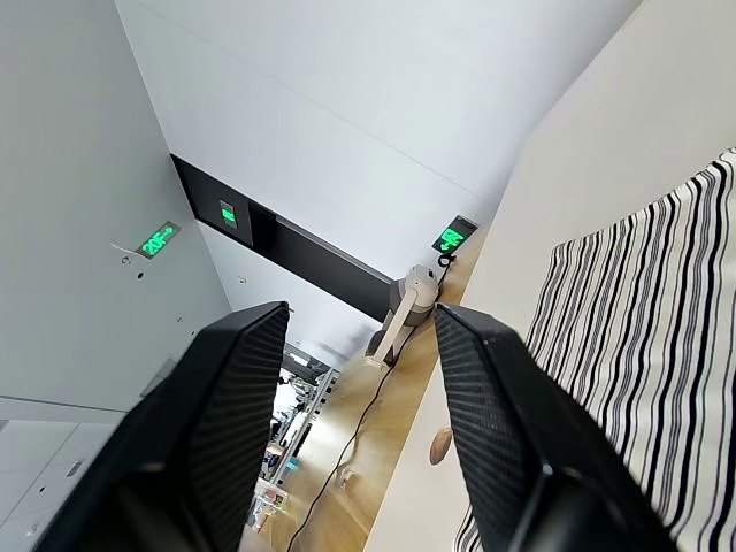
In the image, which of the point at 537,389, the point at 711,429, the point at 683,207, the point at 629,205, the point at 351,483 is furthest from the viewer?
the point at 351,483

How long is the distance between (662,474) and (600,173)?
0.355 m

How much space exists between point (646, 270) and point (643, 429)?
12.0cm

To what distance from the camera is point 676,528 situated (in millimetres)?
152

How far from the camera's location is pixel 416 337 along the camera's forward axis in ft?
2.613

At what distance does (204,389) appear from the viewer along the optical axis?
0.062m

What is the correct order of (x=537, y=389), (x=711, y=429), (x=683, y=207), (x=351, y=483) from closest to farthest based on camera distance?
(x=537, y=389) → (x=711, y=429) → (x=683, y=207) → (x=351, y=483)

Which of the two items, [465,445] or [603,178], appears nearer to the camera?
[465,445]

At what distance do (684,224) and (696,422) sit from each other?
14.3 centimetres

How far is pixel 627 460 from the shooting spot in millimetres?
191

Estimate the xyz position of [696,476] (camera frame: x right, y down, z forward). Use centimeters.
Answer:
(14.9, 8.3, 15.7)

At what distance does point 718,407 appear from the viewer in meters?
0.164

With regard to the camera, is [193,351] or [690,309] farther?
[690,309]

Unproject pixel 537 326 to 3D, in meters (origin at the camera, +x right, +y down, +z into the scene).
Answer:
(0.168, 0.031, 0.347)

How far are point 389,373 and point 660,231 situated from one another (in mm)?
663

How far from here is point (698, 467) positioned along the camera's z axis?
0.520 feet

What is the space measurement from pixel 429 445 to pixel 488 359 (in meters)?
0.409

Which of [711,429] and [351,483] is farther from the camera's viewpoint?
[351,483]

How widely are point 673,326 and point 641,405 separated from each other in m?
0.053

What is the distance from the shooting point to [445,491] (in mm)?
346

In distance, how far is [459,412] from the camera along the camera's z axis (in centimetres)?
8.3

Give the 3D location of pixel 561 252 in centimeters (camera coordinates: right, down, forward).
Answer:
(20.9, -4.6, 37.9)

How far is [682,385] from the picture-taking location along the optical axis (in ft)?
0.609
